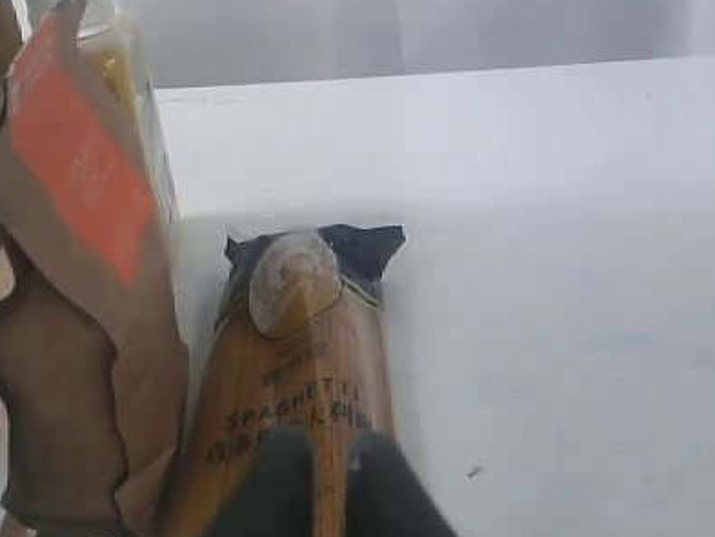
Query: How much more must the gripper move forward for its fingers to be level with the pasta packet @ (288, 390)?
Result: 8.4 inches.
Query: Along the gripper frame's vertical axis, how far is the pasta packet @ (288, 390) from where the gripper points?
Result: 4.0 inches down.
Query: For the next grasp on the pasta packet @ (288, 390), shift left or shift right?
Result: Left.
